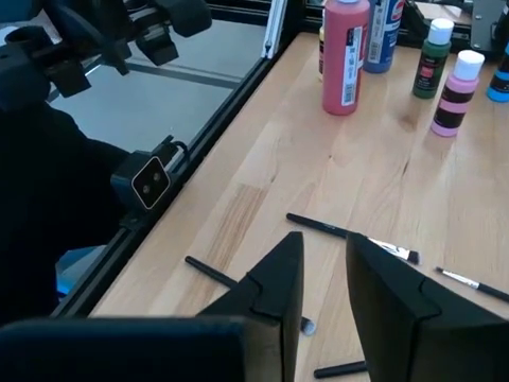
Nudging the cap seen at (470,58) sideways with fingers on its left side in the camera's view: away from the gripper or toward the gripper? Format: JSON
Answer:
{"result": "away from the gripper"}
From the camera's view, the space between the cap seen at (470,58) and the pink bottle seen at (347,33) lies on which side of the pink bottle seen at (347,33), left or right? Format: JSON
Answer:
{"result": "right"}
